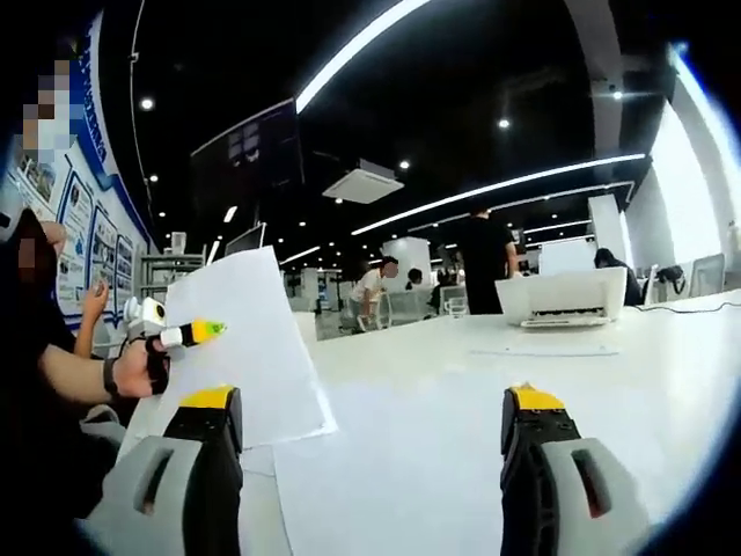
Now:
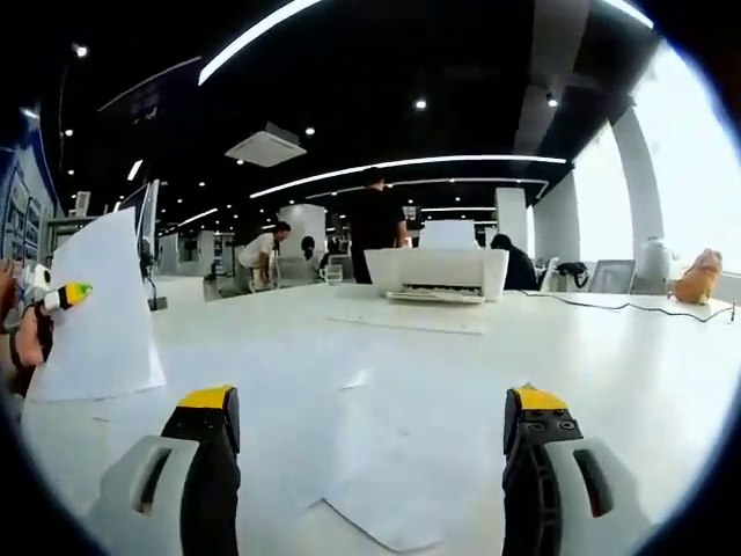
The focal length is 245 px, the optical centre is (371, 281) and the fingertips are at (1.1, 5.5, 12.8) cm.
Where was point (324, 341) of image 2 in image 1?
[473, 374]
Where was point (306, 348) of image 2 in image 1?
[456, 382]
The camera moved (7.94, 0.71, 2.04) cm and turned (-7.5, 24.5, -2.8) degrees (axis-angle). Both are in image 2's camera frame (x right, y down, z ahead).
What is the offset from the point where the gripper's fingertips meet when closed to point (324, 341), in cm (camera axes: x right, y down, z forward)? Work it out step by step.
Same point in image 1: (473, 374)
Lens distortion: too large to triangulate
Depth ~ 34.9 cm
Right of the camera ~ -6.8 cm
Down from the camera ~ 8.8 cm
From the fingertips = (right, down, depth) - fingertips = (-6.8, 8.8, 34.9) - (1.1, 5.5, 12.8) = (-7.9, 3.3, 22.1) cm
Between the fingers? no
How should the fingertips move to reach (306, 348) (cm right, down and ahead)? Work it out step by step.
Same point in image 1: (456, 382)
Lens distortion: too large to triangulate
Depth ~ 31.8 cm
Right of the camera ~ -8.9 cm
Down from the camera ~ 9.1 cm
From the fingertips = (right, down, depth) - fingertips = (-8.9, 9.1, 31.8) - (1.1, 5.5, 12.8) = (-10.0, 3.6, 19.0) cm
Between the fingers? no
